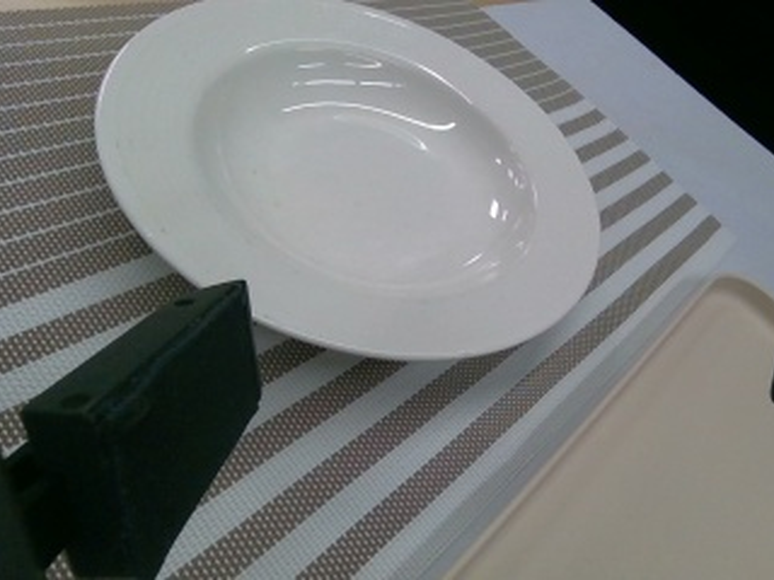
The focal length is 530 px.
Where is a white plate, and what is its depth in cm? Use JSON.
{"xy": [339, 170], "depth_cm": 25.2}
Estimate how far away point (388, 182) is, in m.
0.261
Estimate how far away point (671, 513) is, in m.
0.214
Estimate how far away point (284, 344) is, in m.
0.197
